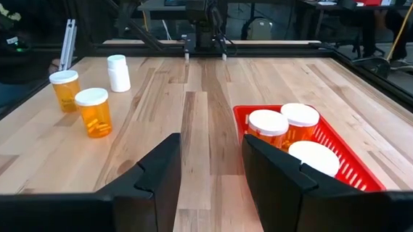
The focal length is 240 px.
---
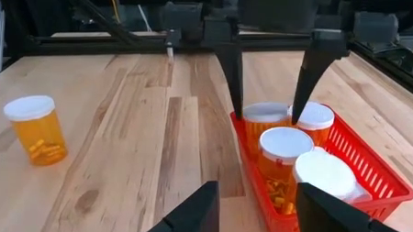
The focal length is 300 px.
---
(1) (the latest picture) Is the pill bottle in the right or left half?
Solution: left
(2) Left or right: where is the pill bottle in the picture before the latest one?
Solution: left
